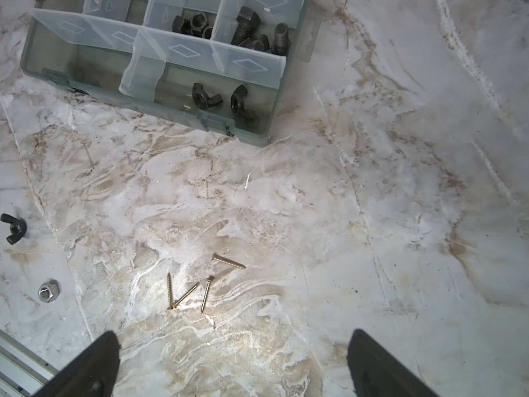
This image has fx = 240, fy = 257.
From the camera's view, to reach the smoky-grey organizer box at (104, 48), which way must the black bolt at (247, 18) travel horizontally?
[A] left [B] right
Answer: A
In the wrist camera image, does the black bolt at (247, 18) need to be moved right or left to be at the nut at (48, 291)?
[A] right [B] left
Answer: B
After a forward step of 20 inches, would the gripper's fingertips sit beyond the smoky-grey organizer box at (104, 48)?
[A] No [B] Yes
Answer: B
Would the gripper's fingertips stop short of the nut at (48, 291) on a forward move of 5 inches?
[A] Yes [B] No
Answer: A
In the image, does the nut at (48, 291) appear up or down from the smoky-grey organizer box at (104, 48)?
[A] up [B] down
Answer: B
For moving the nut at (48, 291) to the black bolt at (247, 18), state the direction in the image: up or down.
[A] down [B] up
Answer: B
